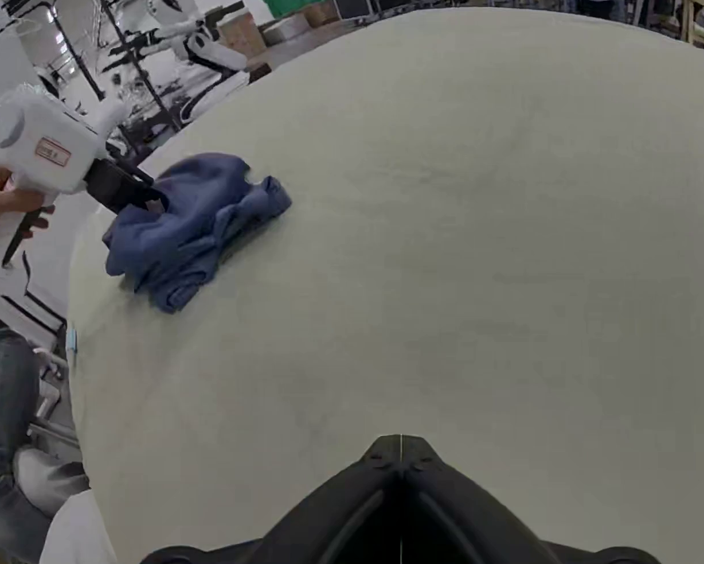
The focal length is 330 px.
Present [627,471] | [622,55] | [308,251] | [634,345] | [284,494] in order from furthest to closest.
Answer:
[622,55]
[308,251]
[284,494]
[634,345]
[627,471]

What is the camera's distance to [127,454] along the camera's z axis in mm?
244

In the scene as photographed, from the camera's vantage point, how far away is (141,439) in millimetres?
246

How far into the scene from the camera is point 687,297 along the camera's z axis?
133mm

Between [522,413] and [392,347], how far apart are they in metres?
0.09

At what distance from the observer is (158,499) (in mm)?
206

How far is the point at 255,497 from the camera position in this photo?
0.18 meters

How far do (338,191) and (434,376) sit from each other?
207 millimetres

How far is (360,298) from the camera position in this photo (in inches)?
9.33

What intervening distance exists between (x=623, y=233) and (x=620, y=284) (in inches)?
1.89

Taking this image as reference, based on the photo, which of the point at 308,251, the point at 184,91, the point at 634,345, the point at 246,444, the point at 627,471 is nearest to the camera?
the point at 627,471

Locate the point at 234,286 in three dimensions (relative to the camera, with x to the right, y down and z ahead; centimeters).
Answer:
(-11.4, 0.3, 30.6)

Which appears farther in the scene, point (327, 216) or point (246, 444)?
point (327, 216)

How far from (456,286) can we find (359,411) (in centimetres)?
10.2

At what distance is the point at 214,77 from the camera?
2.67 meters

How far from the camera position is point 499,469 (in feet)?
0.46

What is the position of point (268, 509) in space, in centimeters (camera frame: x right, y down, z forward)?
(-5.9, 14.4, 17.4)

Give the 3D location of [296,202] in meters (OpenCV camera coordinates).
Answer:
(-0.060, -0.084, 0.340)

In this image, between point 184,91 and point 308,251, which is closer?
point 308,251

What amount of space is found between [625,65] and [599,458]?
0.61m

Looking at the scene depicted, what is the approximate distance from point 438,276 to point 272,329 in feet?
0.44

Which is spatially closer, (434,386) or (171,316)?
(434,386)

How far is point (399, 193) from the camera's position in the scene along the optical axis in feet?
0.92
